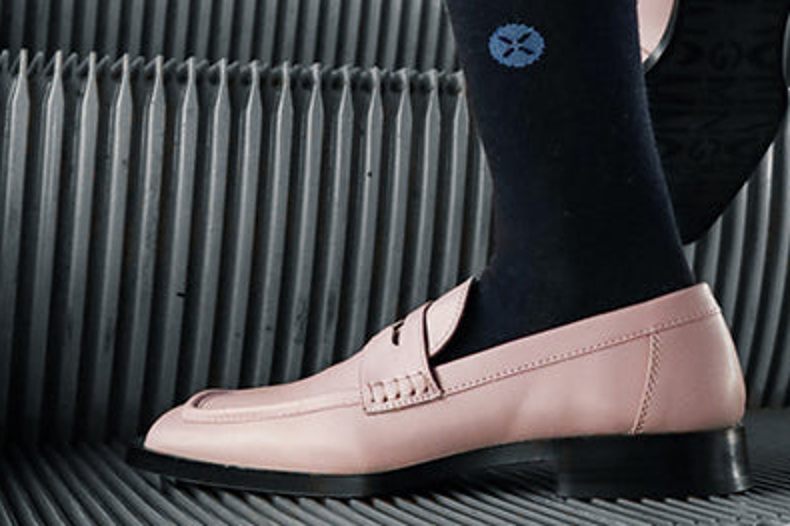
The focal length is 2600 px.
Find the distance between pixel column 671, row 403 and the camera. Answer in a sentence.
It's roughly 115.9 centimeters from the lens.
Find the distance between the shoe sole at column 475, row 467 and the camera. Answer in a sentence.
It's roughly 118.7 centimeters from the lens.
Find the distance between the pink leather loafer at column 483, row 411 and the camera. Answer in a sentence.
It's roughly 116.8 centimeters from the lens.
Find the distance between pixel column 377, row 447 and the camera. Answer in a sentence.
It's roughly 118.0 centimeters from the lens.
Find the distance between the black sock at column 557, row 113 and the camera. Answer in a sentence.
It's roughly 114.5 centimeters from the lens.
